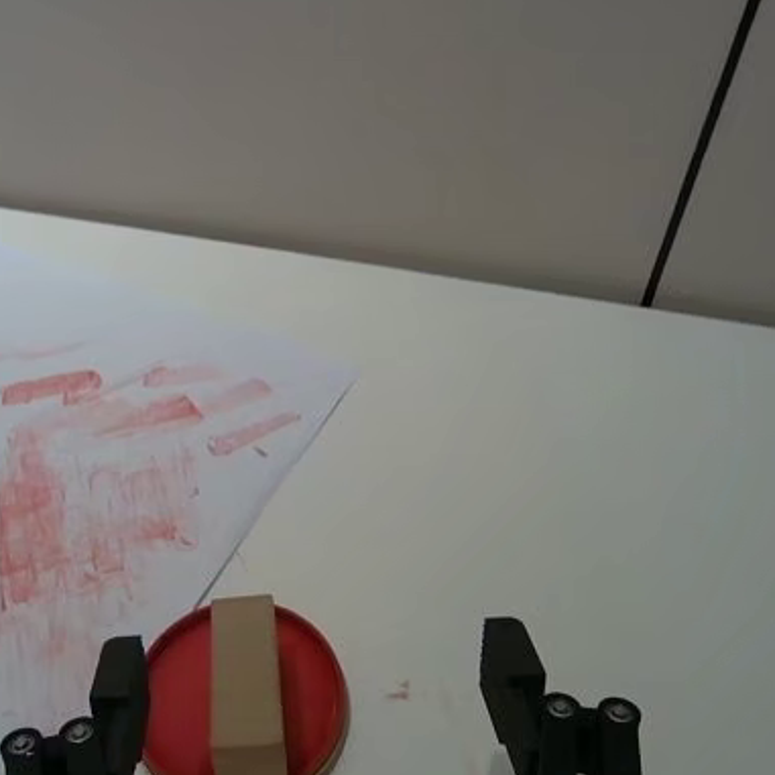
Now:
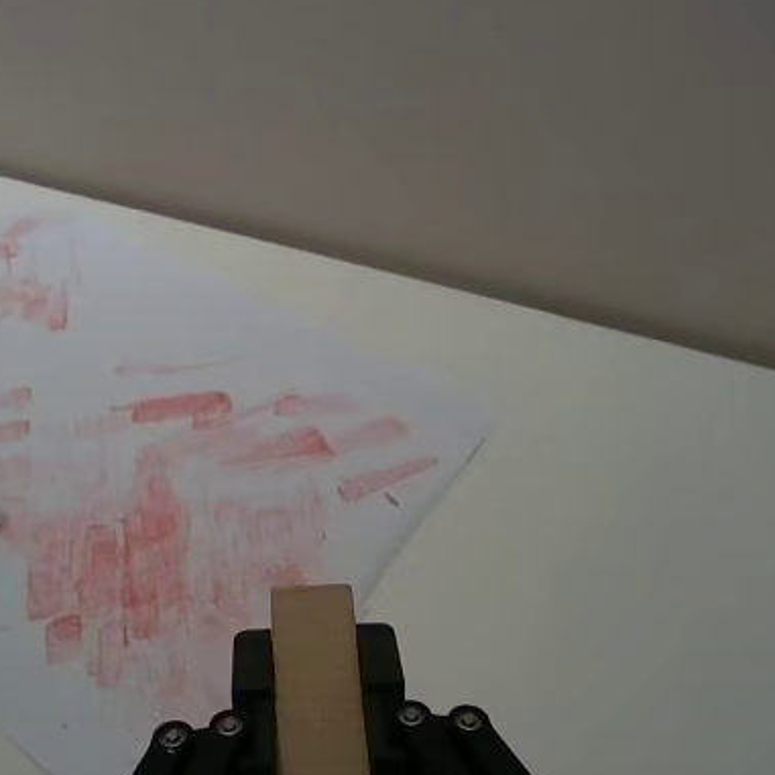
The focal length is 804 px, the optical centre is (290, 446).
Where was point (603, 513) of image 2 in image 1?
[456, 444]
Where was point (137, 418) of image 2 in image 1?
[6, 400]
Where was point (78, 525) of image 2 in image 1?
out of view
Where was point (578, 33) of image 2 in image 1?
[389, 4]
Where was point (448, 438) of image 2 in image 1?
[310, 391]
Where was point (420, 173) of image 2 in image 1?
[266, 150]
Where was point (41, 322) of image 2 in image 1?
out of view
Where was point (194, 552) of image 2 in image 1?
[69, 518]
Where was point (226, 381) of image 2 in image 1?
[95, 359]
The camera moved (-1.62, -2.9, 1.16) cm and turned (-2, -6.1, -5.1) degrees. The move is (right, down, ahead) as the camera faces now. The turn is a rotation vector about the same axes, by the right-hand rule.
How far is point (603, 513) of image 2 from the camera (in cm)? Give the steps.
In image 1: (456, 444)
Lens distortion: small
Without the rotation = (456, 444) rotated by (2, 6.1, 5.1) degrees = (548, 435)
Shift in y = 435 - 513 = -78 px
Pixels from centre = 435 - 446 = -11 px
Depth = (focal length * move down - pixels from centre * move ahead) / shift = (804 * (-2.9) - (-11) * 1.16) / (-78) = (-2331.6 - (-12.76)) / (-78) = -2318.84 / (-78) = 29.7 cm
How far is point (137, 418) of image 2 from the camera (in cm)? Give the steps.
In image 1: (6, 400)
Lens distortion: small
Without the rotation = (6, 400) rotated by (2, 6.1, 5.1) degrees = (105, 353)
Shift in y = 353 - 418 = -65 px
Pixels from centre = 353 - 446 = -93 px
Depth = (focal length * move down - pixels from centre * move ahead) / shift = (804 * (-2.9) - (-93) * 1.16) / (-65) = (-2331.6 - (-107.88)) / (-65) = -2223.72 / (-65) = 34.2 cm
